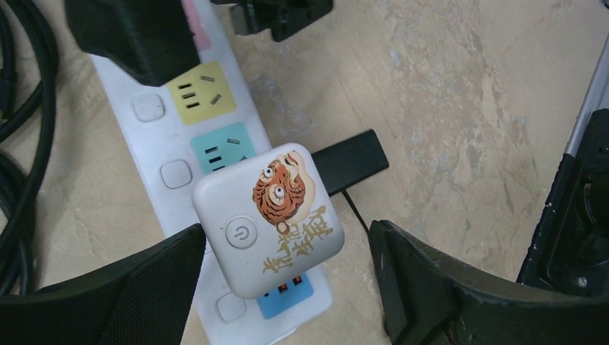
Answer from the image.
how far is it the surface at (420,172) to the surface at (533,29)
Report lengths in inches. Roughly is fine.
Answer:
9 in
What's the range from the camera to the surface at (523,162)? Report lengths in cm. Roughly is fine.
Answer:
30 cm
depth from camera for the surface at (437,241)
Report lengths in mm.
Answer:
259 mm
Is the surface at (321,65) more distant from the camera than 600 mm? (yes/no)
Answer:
no
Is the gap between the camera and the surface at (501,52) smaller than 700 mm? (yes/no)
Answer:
yes
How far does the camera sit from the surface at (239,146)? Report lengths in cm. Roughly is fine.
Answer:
19 cm
